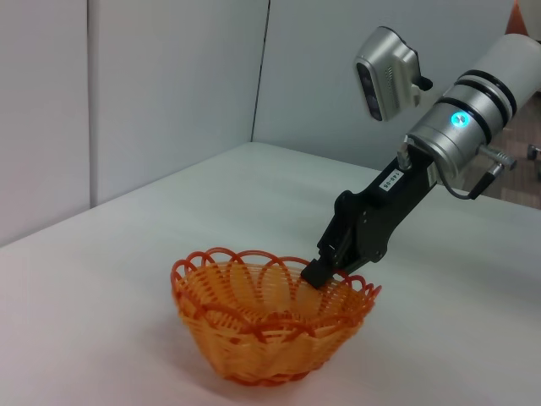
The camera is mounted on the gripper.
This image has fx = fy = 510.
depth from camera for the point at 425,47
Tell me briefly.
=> Maybe 30.7 inches.
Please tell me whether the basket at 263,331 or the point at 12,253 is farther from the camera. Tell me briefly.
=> The point at 12,253, by depth.
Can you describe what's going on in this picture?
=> A silver and white robot arm reaches in from the right, with its black end at the rim of an orange woven basket. The basket sits on a plain white surface with pale panels behind it. A blue light glows on the arm.
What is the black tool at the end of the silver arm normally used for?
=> Gripping and moving objects
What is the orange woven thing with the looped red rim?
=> A basket
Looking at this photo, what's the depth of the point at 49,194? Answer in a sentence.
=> It's about 19.8 inches away.
